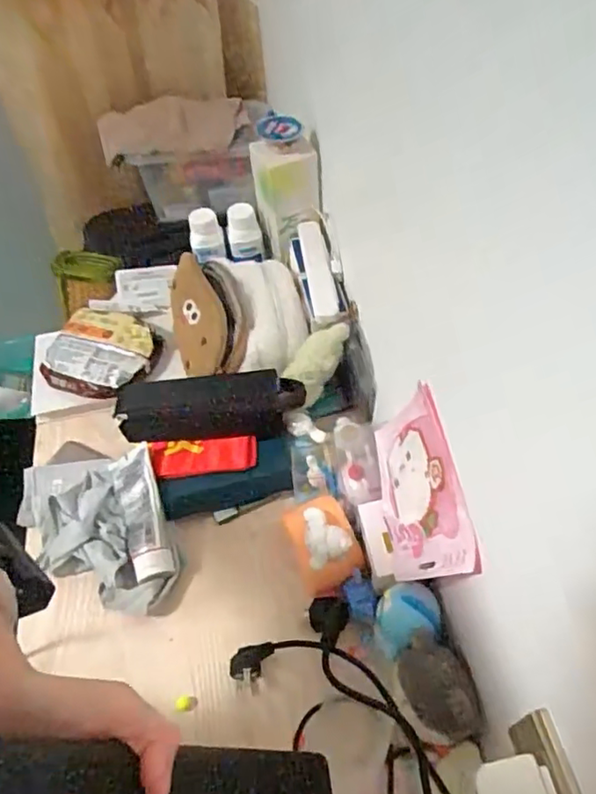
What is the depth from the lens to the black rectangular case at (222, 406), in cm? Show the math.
Edge pixels: (114, 410), (305, 402)
Physical span parallel to the image plane ≈ 23.4 cm
Span in pixels = √((305 − 114)² + (410 − 402)²) = 191 px
Focal length ≈ 590 px
Depth = focal length × physical span / span in pixels = 590 × 23.4 / 191 = 72.3 cm
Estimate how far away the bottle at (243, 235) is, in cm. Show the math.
Edge pixels: (240, 202), (248, 260)
Physical span parallel to the image plane ≈ 8.8 cm
Span in pixels = √((248 − 240)² + (260 − 202)²) = 59 px
Depth = focal length × physical span / span in pixels = 590 × 8.8 / 59 = 88.0 cm
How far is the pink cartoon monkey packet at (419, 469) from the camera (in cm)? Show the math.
Edge pixels: (418, 384), (471, 575)
Physical span parallel to the image plane ≈ 18.8 cm
Span in pixels = √((471 − 418)² + (575 − 384)²) = 198 px
Depth = focal length × physical span / span in pixels = 590 × 18.8 / 198 = 56.0 cm
